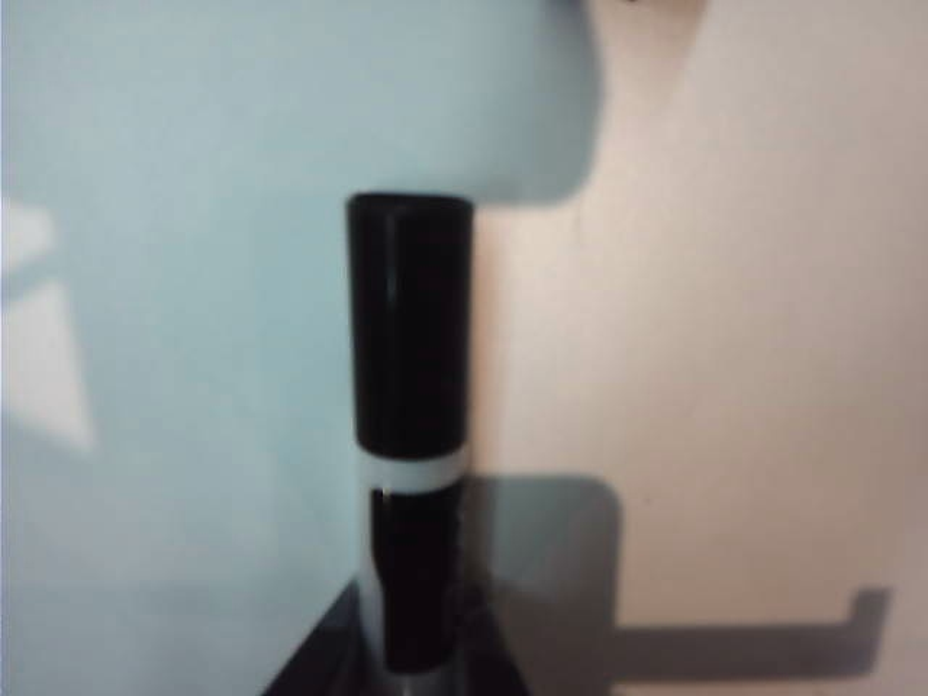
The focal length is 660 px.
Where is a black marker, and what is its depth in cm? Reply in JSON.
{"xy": [408, 239], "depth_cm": 7.2}
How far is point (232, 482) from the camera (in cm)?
9.9
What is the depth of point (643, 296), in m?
0.091
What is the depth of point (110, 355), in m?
0.092
